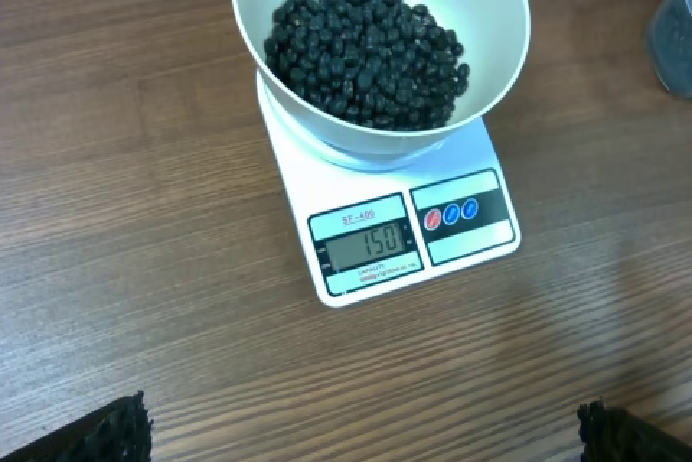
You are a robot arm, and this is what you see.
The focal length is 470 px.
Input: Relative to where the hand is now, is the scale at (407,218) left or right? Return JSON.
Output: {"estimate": "right"}
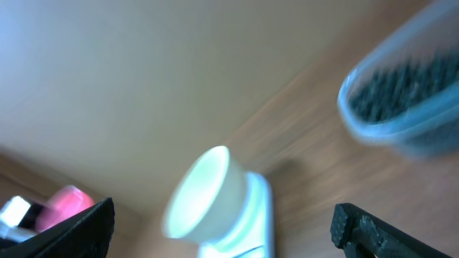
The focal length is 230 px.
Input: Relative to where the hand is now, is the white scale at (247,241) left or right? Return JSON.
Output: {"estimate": "right"}
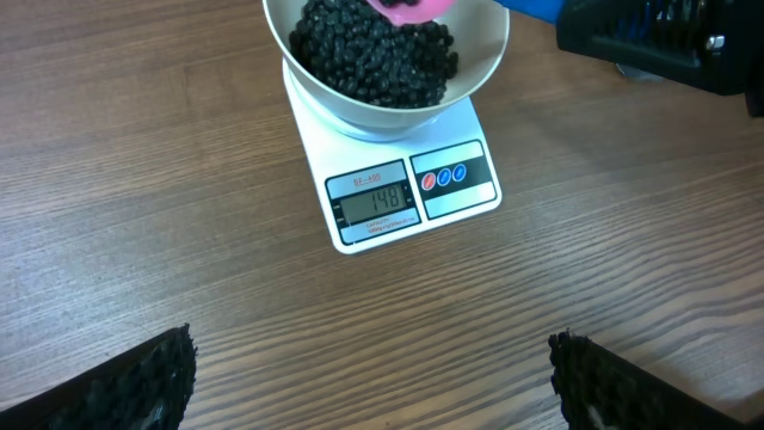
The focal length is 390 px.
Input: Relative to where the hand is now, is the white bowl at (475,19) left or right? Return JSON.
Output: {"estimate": "right"}
